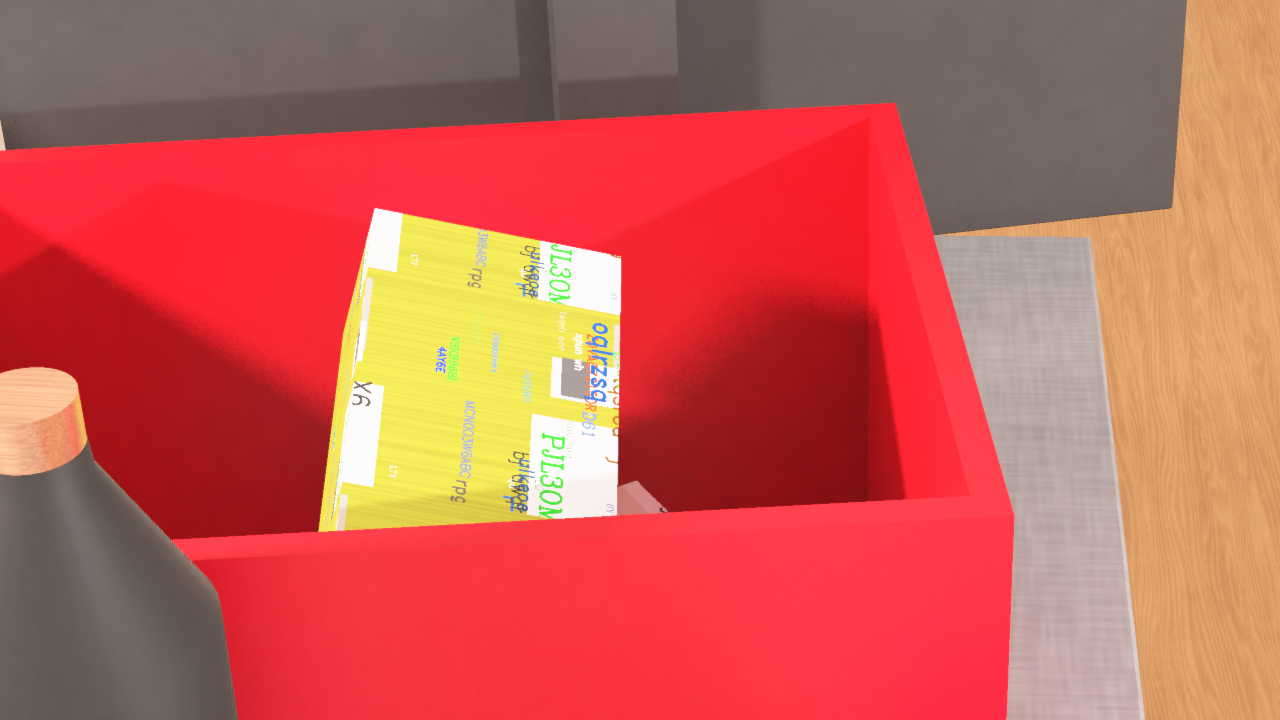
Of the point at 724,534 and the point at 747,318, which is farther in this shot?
the point at 747,318

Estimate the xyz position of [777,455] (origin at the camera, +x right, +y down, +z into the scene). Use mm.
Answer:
(60, 41, 1119)

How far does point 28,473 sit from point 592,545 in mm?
180

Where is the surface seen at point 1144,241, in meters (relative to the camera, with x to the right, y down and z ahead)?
(0.599, -0.141, 3.069)

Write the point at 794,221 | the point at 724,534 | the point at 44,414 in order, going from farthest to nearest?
the point at 794,221 > the point at 724,534 > the point at 44,414

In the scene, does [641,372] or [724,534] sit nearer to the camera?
[724,534]

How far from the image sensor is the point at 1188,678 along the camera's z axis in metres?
2.348

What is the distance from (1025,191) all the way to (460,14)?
0.295 meters

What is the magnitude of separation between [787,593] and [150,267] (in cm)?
37.4

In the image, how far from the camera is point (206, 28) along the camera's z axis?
115.4 cm

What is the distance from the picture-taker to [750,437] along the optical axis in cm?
111.4

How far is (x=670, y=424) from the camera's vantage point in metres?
1.109

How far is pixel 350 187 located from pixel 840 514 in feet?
1.083

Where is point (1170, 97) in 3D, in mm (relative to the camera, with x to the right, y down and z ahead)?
(256, -127, 1250)

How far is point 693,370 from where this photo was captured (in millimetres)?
1096

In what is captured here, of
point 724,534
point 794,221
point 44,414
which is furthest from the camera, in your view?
point 794,221

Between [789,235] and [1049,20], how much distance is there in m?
0.230

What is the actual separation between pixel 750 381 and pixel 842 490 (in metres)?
0.070

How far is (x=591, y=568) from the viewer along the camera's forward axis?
2.608ft

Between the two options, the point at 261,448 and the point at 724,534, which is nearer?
the point at 724,534

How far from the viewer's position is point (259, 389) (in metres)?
1.093

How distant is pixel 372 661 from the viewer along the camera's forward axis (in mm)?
810

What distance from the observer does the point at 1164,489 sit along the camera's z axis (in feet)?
8.576
